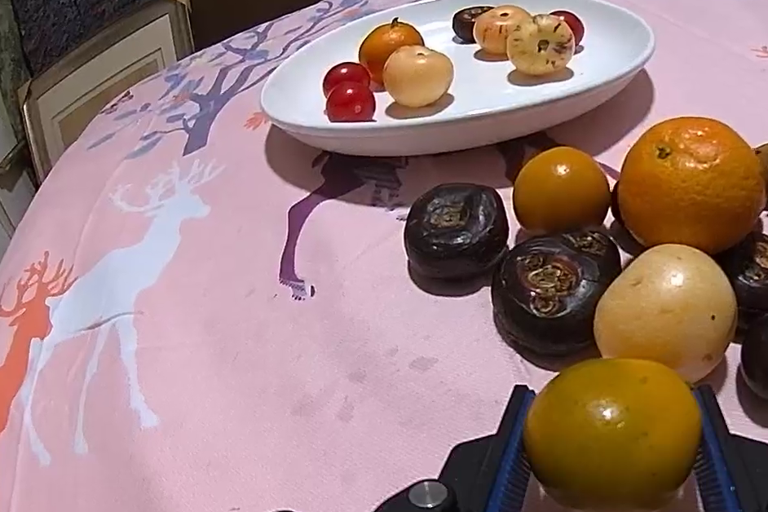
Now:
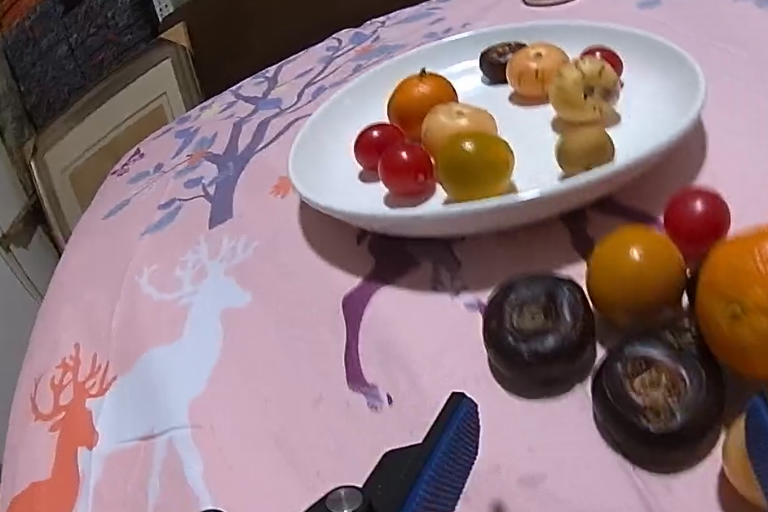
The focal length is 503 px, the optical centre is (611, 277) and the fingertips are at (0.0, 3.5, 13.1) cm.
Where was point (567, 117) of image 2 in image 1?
[523, 69]
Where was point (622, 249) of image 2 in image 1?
[548, 166]
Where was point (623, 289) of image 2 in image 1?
[544, 203]
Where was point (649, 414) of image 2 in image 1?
[538, 303]
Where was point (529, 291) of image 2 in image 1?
[451, 197]
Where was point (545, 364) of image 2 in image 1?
[452, 260]
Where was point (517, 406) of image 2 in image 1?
[424, 299]
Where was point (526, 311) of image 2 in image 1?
[444, 213]
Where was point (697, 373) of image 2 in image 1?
[591, 271]
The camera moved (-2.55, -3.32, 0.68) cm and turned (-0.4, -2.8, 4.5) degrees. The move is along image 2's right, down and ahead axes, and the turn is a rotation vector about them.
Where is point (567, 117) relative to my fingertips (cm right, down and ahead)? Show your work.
Match in image 1: (523, 69)
Lens distortion: too large to triangulate
Depth ≈ 27.8 cm
Right of the camera ≈ -2.5 cm
Down from the camera ≈ -9.2 cm
From the fingertips = (right, down, depth) - fingertips = (-2.5, -9.2, 27.8) - (0.0, 3.5, 13.1) = (-2.5, -12.7, 14.7) cm
Would closing now pinch that exact spot? no
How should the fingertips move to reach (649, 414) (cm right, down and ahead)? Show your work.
Match in image 1: (538, 303)
Lens distortion: small
With the camera's turn undone = (538, 303) rotated by (0.4, 2.8, -4.5) degrees = (565, 304)
Shift in y = 304 - 414 = -110 px
Pixels from centre = 304 - 277 = 27 px
Depth = (focal length · move down - pixels from centre · move ahead) / shift = (503 · (-3.32) - 27 · 0.68) / (-110) = (-1669.96 - 18.36) / (-110) = -1688.32 / (-110) = 15.3 cm
Right of the camera = (x - centre x) · depth / focal length = (649 - 611) · 15.3 / 503 = 1.2 cm
Down from the camera = (y - centre y) · depth / focal length = (414 - 277) · 15.3 / 503 = 4.2 cm
From the fingertips = (right, down, depth) - fingertips = (1.2, 4.2, 15.3) - (0.0, 3.5, 13.1) = (1.2, 0.7, 2.2) cm
Would closing now pinch that exact spot? no
